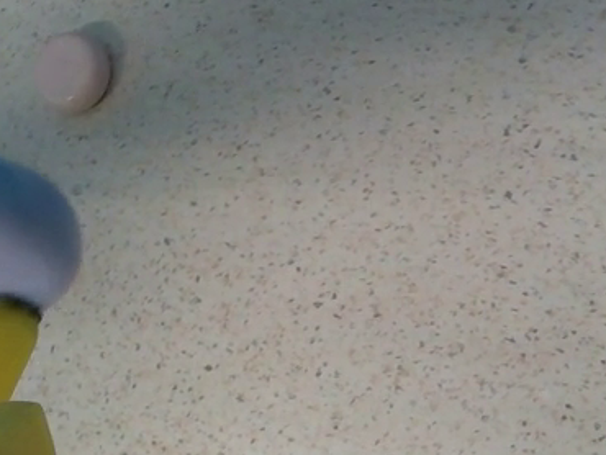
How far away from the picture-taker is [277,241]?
1.132ft

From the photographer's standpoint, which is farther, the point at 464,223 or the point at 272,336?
the point at 272,336

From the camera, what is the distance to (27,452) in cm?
9.4

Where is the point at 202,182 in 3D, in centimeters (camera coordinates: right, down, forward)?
(-5.6, -2.6, 36.6)

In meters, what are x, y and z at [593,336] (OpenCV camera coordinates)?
(0.131, 0.049, 0.281)

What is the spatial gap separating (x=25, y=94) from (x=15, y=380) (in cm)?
33.4

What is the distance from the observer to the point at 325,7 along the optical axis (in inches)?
13.74

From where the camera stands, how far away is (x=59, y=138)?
0.408 m

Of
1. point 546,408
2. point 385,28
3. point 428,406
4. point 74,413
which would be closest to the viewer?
point 546,408

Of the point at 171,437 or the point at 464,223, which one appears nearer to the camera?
the point at 464,223

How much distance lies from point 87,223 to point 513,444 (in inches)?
10.49

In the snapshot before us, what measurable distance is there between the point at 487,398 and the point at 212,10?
0.262 m

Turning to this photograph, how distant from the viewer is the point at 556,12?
301 millimetres

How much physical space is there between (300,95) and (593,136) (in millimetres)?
153

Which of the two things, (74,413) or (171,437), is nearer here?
(171,437)

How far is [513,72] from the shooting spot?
306mm

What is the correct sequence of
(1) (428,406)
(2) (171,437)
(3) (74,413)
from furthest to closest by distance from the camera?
(3) (74,413) → (2) (171,437) → (1) (428,406)

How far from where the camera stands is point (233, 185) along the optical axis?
35.9cm

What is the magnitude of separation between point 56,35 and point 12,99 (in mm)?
51

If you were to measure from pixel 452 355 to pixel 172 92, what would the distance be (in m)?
0.218

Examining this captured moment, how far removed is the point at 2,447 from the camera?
8.8 centimetres

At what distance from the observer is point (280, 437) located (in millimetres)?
333

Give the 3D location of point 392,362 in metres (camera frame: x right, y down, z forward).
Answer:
(0.044, 0.066, 0.315)
